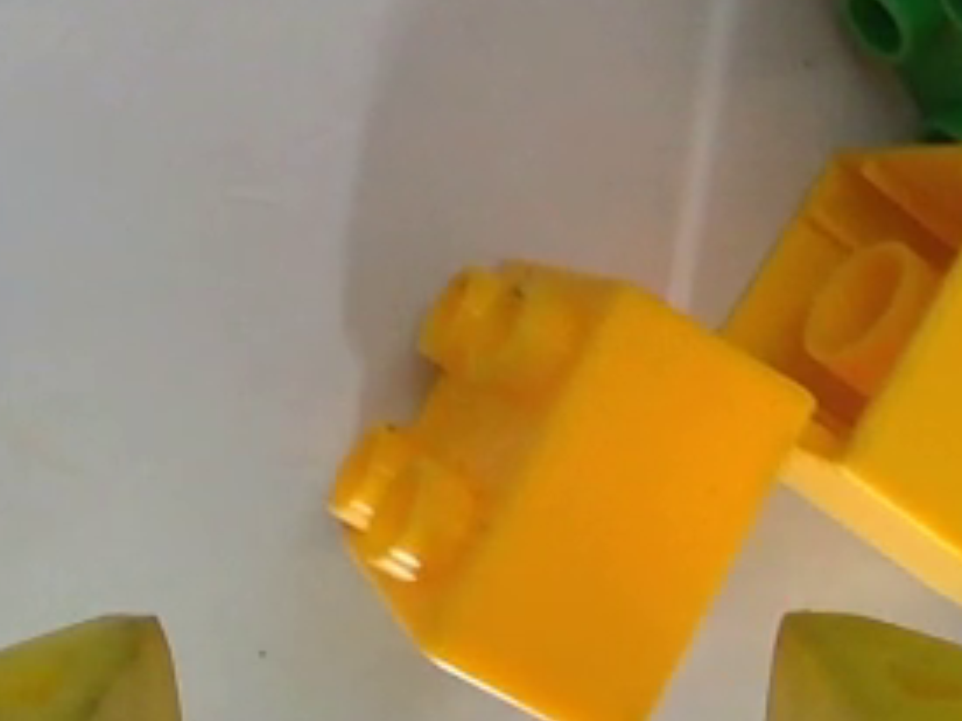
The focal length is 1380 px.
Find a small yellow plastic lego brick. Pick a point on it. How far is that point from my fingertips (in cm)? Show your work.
Where the fingertips would meet: at (472, 685), depth ≈ 9.4 cm
Small yellow plastic lego brick: at (571, 509), depth ≈ 10.3 cm
Ahead = object depth - fingertip depth = 10.3 - 9.4 = 0.9 cm
Right of the fingertips ≈ 0.8 cm
Down from the fingertips ≈ -1.0 cm
Straight-line distance = √(ahead² + right² + down²) = √(0.9² + 0.8² + (-1.0)²) = 1.6 cm
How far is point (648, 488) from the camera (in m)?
0.104
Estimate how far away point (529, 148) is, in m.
0.133
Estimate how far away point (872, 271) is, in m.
0.123
